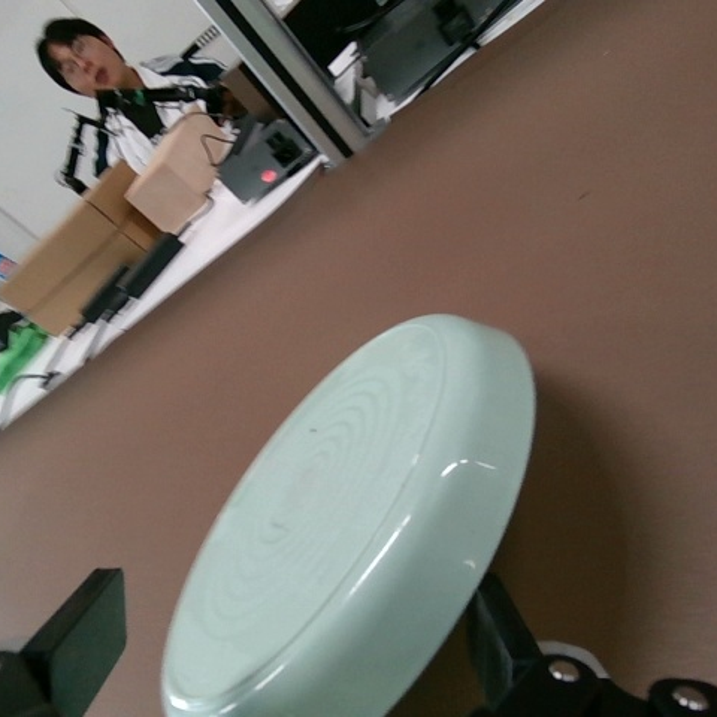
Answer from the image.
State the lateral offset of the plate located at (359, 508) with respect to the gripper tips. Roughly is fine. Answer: right: 2 centimeters
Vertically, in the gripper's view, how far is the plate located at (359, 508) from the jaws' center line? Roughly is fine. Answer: up: 2 centimeters
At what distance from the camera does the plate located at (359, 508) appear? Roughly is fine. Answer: 17 centimeters
